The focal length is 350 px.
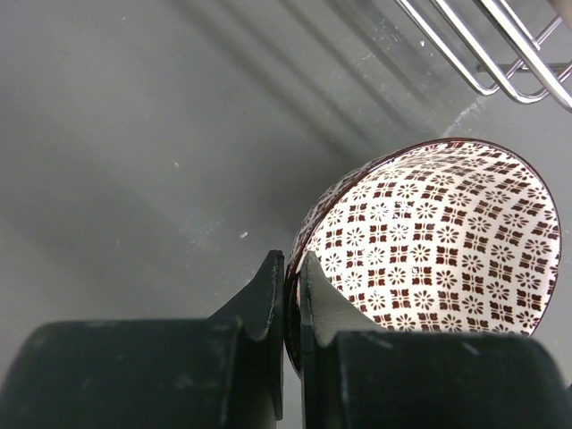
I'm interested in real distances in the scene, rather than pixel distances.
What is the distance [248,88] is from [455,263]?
0.13 metres

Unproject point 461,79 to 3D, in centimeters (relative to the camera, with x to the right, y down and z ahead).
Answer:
(8.4, -6.7, 17.1)

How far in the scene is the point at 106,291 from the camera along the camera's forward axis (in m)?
0.18

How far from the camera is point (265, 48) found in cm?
16.1

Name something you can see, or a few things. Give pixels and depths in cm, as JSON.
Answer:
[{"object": "dish rack", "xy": [500, 54], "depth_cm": 16.9}, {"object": "brown-patterned bowl", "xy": [438, 242], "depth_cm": 16.1}, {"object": "tabletop", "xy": [135, 161], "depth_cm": 16.9}]

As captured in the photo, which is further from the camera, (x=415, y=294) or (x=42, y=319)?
(x=42, y=319)

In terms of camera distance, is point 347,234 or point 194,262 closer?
point 347,234

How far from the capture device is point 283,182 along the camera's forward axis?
177 mm

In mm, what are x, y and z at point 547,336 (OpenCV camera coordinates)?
(160, 76, 215)

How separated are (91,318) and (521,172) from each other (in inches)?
8.43

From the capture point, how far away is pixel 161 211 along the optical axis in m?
0.18

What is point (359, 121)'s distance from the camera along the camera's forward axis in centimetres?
17.2

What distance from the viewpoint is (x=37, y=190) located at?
169 mm

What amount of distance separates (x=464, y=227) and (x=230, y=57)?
132 mm

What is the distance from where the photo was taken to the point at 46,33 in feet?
0.50

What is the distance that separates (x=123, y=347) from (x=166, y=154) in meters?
0.15

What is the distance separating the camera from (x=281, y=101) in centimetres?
16.7
